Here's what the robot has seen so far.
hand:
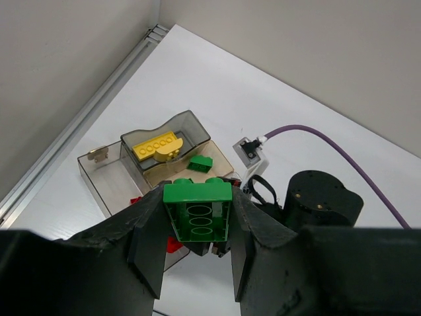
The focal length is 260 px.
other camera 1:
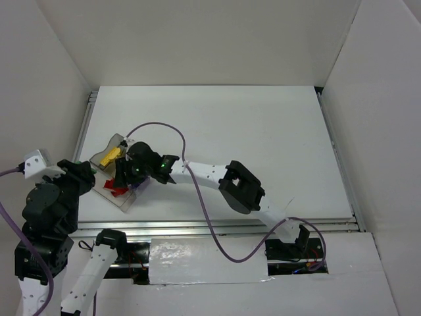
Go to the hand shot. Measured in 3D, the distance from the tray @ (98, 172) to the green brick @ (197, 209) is 15.6 inches.
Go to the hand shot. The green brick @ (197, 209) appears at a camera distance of 5.4 inches.
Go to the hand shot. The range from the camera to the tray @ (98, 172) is 18.9 inches.
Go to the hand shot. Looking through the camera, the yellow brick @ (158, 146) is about 20.6 inches away.
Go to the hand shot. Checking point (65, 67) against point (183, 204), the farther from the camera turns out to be point (65, 67).
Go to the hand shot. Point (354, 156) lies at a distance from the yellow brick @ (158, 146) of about 22.7 inches.
